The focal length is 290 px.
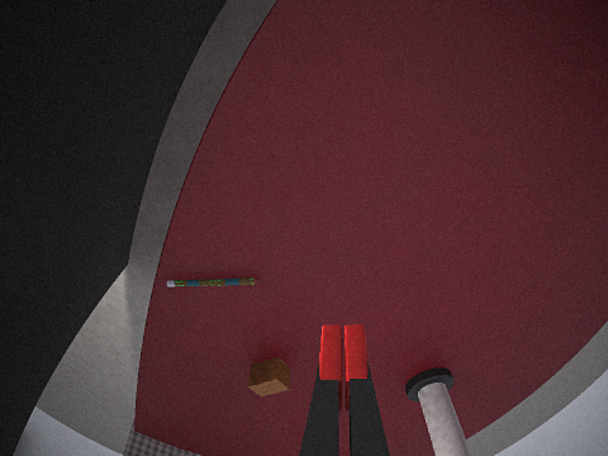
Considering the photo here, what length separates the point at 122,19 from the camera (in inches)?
14.27

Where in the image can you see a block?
[269, 376]

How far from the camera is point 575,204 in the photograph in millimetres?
281

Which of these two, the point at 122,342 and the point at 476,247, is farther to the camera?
the point at 122,342

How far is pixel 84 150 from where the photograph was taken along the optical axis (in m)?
0.49

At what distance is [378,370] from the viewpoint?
42.1 centimetres

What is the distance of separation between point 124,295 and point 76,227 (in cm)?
78.4

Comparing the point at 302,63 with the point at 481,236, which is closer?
the point at 302,63

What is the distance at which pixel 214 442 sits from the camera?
589mm

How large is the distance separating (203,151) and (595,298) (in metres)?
0.74

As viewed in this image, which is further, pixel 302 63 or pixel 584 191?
pixel 584 191

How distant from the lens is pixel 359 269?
1.074ft

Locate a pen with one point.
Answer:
(213, 281)

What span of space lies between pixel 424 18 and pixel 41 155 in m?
0.59

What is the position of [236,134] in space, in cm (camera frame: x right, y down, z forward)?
(-6.5, -8.6, 26.0)

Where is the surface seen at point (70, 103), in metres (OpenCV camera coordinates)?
(-0.416, -0.213, 0.368)

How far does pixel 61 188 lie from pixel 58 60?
0.27 meters

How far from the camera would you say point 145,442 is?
0.60 metres

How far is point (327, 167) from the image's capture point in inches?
10.79
